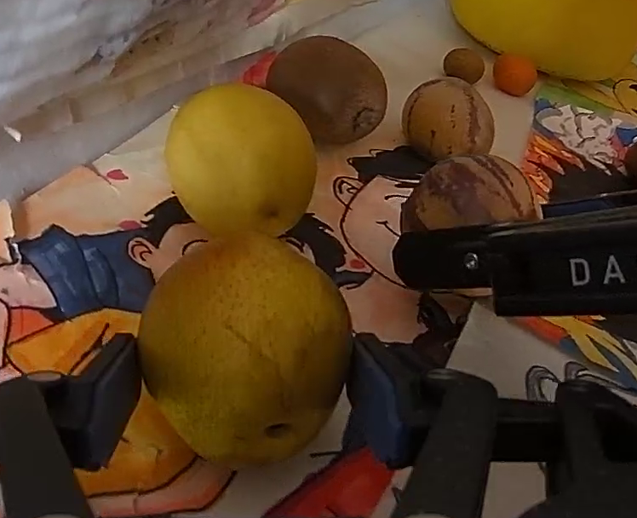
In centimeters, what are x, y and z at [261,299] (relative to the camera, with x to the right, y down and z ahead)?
(-1.2, 0.9, 13.2)

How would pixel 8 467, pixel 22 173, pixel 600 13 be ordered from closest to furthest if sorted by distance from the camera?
pixel 8 467 → pixel 22 173 → pixel 600 13

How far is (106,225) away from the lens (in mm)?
220

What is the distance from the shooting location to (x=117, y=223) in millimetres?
223

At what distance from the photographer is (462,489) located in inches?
2.84

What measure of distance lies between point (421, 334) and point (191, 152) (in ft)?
0.337

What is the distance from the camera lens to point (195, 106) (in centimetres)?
21.5

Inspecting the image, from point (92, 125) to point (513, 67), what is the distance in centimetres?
31.2

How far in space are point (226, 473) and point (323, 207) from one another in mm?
139

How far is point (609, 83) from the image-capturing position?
524mm

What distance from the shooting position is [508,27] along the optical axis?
17.87 inches

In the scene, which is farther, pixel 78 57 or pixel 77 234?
pixel 77 234

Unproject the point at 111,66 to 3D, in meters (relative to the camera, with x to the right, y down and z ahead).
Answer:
(-0.057, -0.053, 0.164)

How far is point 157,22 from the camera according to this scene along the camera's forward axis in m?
0.164

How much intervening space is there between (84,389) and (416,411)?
5.8 cm

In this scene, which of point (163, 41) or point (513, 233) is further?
point (163, 41)

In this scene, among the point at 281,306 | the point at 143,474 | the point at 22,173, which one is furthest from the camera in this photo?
the point at 22,173

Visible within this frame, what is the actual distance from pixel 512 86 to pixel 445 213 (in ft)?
0.869

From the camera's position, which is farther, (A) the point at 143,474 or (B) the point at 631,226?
(A) the point at 143,474

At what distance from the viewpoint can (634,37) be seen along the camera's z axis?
1.465 feet

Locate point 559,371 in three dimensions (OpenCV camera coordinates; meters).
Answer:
(0.086, 0.041, 0.212)

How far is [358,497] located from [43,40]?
13.8 cm

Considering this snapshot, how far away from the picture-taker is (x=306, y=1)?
349mm
